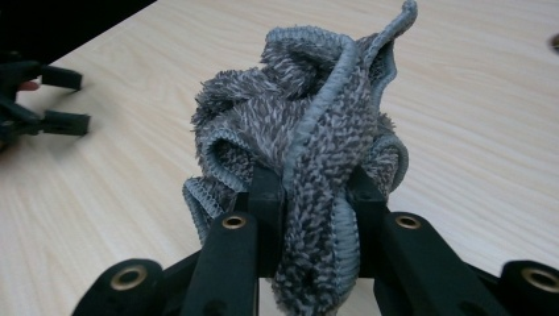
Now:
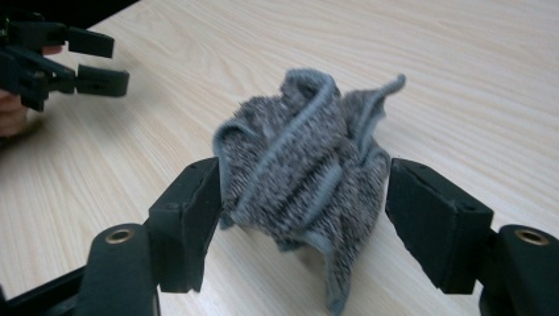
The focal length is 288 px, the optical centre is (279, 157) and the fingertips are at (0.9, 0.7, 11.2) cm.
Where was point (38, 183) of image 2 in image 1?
[5, 214]
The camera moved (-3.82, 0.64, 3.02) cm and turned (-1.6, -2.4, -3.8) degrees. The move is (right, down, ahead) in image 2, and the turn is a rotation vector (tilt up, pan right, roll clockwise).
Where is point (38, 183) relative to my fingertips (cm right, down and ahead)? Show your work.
Same point in image 1: (5, 214)
Lens distortion: small
With the camera's turn undone = (5, 214) rotated by (1.6, 2.4, 3.8) degrees = (25, 187)
Parallax in x = 25 - 38 = -13 px
Pixels from centre = 25 - 279 = -254 px
Depth = (focal length * move right - pixels from centre * move ahead) / parallax = (288 * (-3.82) - (-254) * 3.02) / (-13) = (-1100.16 - (-767.08)) / (-13) = -333.08 / (-13) = 25.6 cm
Right of the camera ~ -21.6 cm
Down from the camera ~ 2.3 cm
Offset = (right, down, depth) - fingertips = (-21.6, 2.3, 25.6) - (0.9, 0.7, 11.2) = (-22.5, 1.6, 14.4) cm
Would the fingertips close on that exact spot? no
